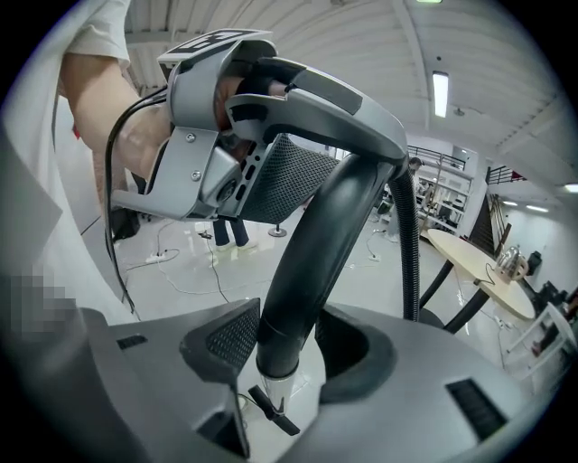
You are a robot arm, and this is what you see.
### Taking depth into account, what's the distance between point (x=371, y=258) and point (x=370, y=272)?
0.35 m

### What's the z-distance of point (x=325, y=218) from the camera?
0.09 m

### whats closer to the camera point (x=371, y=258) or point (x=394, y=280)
point (x=394, y=280)

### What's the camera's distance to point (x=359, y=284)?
1.24 m

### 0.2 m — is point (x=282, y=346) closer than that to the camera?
yes

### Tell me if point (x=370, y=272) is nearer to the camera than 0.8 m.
no

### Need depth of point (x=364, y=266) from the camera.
1.52 m

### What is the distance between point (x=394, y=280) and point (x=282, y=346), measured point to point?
1.78 m

